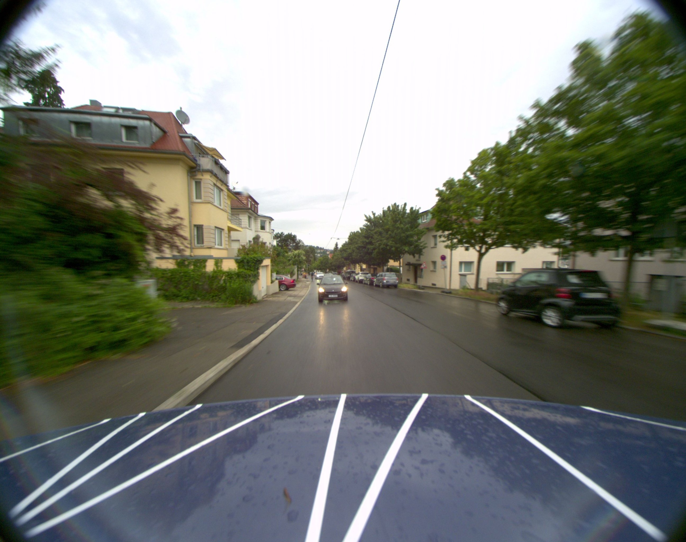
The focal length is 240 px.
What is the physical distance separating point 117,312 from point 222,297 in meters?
7.83

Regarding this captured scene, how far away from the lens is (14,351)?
10.6ft

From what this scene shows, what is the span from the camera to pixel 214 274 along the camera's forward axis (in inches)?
504

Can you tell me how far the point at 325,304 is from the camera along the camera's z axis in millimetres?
12939

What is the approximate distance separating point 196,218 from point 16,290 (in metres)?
13.3

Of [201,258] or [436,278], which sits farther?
[436,278]

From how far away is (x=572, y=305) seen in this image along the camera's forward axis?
598cm

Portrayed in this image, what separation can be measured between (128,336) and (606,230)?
39.4 ft

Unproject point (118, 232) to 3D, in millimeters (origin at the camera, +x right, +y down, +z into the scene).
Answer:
(-5205, -944, 5551)

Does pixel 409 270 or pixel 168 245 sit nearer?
pixel 168 245

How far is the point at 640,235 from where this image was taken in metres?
6.48

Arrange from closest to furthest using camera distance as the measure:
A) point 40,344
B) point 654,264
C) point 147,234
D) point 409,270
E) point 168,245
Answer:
point 40,344
point 147,234
point 168,245
point 654,264
point 409,270

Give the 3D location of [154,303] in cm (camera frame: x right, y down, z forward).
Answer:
(-450, 71, 571)

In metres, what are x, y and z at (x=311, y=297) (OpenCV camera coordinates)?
(-2.27, 1.69, 16.89)

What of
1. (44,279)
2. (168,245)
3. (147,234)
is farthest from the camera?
(168,245)

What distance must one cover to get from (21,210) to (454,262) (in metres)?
26.5

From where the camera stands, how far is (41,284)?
14.8ft

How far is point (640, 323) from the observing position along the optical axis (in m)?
6.71

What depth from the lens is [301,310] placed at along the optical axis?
11.2m

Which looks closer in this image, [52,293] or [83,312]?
[83,312]

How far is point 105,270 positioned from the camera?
545 centimetres

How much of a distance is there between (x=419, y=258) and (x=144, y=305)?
30.0 meters

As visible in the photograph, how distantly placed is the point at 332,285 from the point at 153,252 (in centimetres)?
845
